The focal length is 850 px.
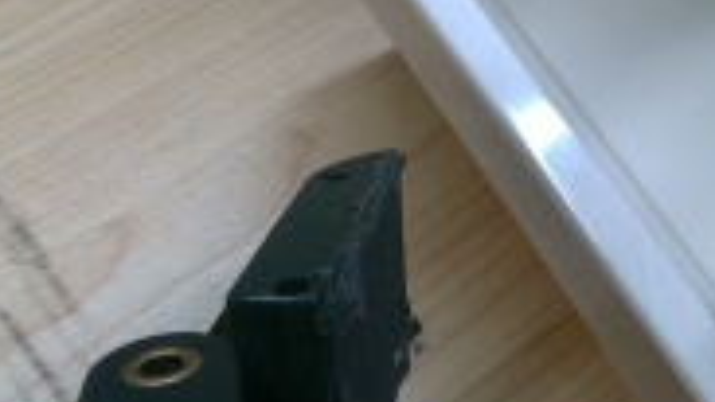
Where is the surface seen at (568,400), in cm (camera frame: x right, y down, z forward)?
(3.3, 3.2, 13.0)

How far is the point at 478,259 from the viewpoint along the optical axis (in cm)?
14.3

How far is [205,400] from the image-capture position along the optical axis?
71 mm

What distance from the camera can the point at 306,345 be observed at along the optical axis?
7.7cm

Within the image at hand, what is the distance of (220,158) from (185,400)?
8.5cm

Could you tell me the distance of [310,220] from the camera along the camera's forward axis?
0.300 ft

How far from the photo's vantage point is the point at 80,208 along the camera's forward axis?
0.481ft

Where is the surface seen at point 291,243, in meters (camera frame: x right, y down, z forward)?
(-0.006, 0.004, 0.087)

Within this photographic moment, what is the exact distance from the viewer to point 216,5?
170mm

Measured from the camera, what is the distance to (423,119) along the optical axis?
158 mm

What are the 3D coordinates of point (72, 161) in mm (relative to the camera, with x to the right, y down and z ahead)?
(-45, -6, 151)

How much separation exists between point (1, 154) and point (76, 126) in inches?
0.47

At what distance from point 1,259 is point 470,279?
7.2 centimetres

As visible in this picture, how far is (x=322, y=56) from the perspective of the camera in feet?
0.54

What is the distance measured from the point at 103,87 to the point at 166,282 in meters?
0.04

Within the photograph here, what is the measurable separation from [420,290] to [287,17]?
62 mm

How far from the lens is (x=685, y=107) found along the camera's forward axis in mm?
160

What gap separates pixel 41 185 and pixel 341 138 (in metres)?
0.05
